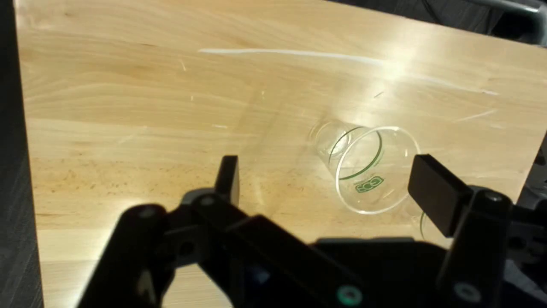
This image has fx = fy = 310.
Prompt: camera to the spot at (47, 296) distance pls
Use millimeters. Number only.
Response: 395

Prompt: How much distance separates the camera from the spot at (20, 233)? Use millimeters. Number only.
Response: 1164

Prompt: Camera-wise, the spot at (78, 261) or the spot at (136, 22), which is closer?
Response: spot at (136, 22)

Prompt: Which is closer to the camera if you compare the spot at (248, 142) and the spot at (114, 253)?
Response: spot at (114, 253)

Prompt: Depth estimate for the spot at (125, 189), please. Use millimeters. Number only.
Response: 381

Prompt: Between the spot at (136, 22) and the spot at (114, 253), what's the distance? Use millimeters. Number only.
Response: 312

